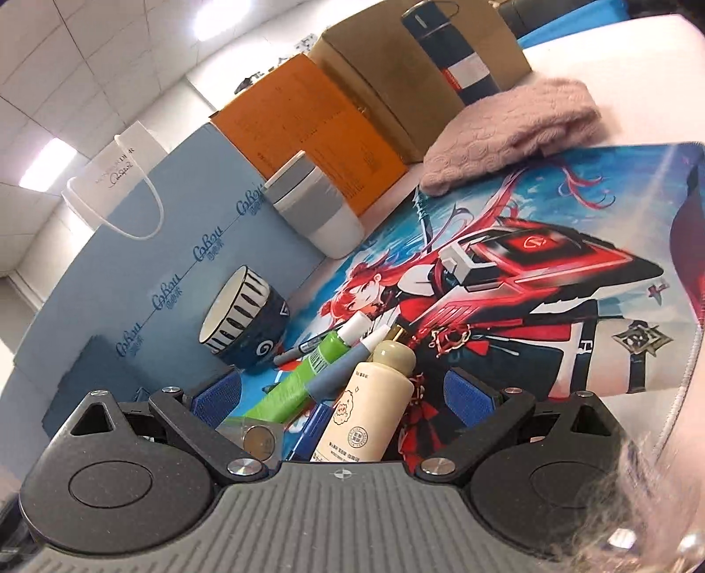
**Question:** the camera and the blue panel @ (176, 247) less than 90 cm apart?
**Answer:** Yes.

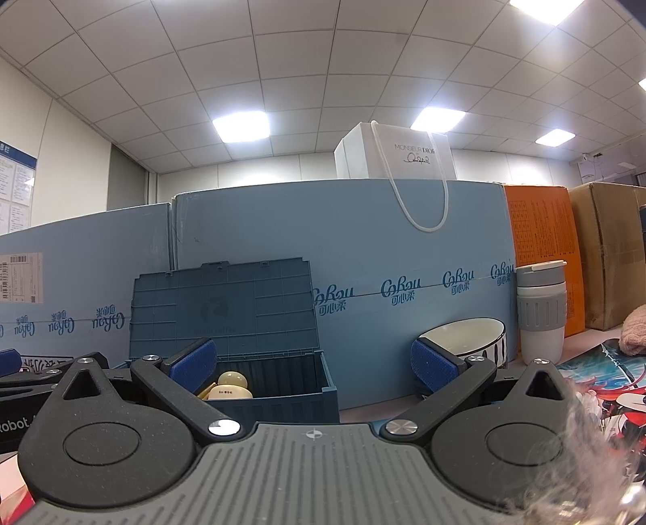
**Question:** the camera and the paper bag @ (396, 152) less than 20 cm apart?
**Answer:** No.

